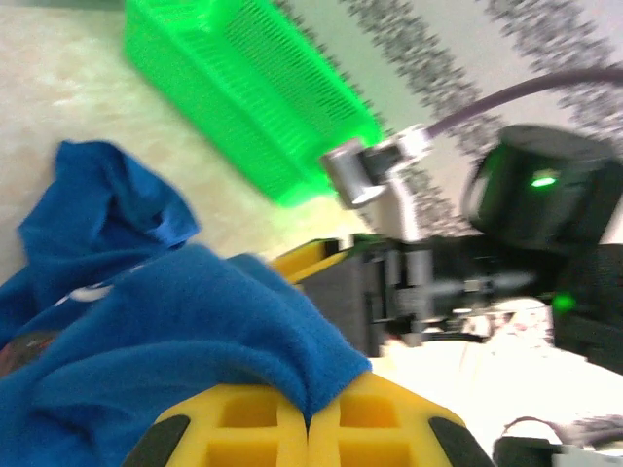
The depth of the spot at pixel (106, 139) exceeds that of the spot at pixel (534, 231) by 189 mm.
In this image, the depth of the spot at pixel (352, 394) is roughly 72 mm.
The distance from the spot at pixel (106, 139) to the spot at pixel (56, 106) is 55 mm.
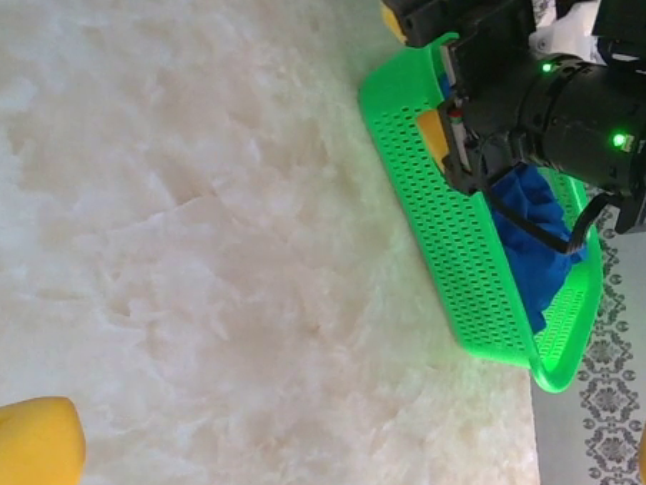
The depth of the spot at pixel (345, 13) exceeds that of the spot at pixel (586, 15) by 196 mm.
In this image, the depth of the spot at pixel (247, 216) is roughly 394 mm.
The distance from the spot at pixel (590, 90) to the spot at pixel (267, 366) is 263 mm.
